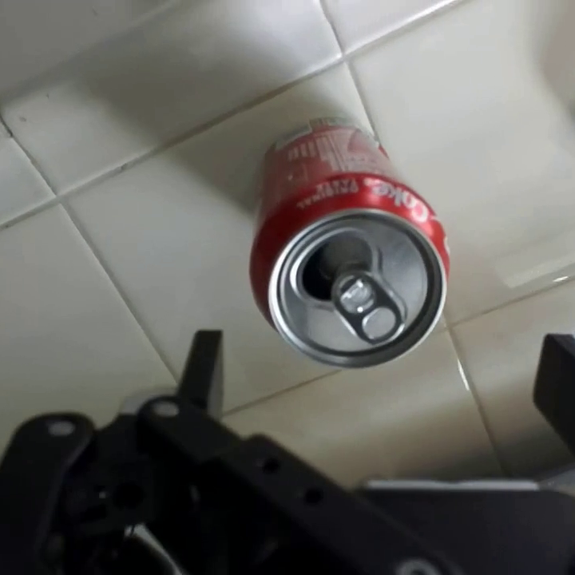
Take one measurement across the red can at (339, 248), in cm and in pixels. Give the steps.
Actual size ~ 5.8 cm
Opposite edges: (262, 312), (412, 190)
Size in pixels = sqrt((412 - 262)**2 + (312 - 190)**2) = 193 px
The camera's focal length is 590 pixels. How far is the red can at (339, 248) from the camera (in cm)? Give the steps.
Distance from the camera = focal length * actual size / size in pixels = 590 * 5.8 / 193 = 17.7 cm
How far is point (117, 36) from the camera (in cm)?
25.8
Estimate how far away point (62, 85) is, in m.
0.261
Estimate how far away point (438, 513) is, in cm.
9.0
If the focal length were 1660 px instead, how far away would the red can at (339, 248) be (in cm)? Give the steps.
Distance from the camera = focal length * actual size / size in pixels = 1660 * 5.8 / 193 = 49.9 cm
